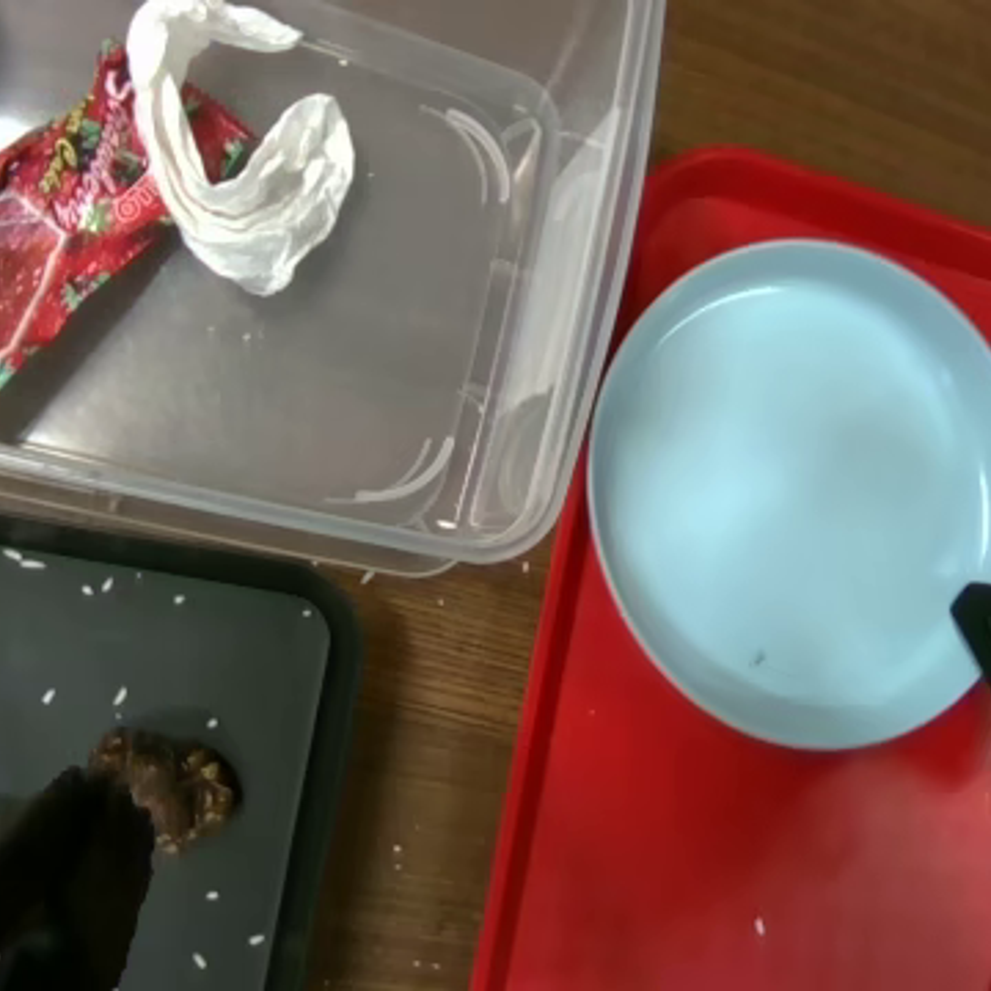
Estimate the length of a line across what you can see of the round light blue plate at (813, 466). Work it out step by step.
Actual span ≈ 18.9 cm
Edge pixels: (814, 243), (814, 747)
Span in the image = 747 - 243 = 504 px
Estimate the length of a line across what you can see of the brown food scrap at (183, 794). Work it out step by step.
Actual span ≈ 4.1 cm
Edge pixels: (127, 731), (215, 829)
Span in the image = sqrt((215 - 127)^2 + (829 - 731)^2) = 132 px
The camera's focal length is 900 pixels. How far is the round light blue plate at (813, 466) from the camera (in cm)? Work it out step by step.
Distance = focal length * actual span / span in the image = 900 * 18.9 / 504 = 33.8 cm
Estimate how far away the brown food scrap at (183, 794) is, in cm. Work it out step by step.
Distance = focal length * actual span / span in the image = 900 * 4.1 / 132 = 28.0 cm
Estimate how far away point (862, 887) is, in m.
0.334
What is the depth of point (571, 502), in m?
0.312
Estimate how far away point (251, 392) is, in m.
0.296
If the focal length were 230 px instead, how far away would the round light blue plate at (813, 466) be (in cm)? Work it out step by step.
Distance = focal length * actual span / span in the image = 230 * 18.9 / 504 = 8.6 cm
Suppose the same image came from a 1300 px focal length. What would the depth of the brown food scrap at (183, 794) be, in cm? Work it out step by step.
Distance = focal length * actual span / span in the image = 1300 * 4.1 / 132 = 40.4 cm
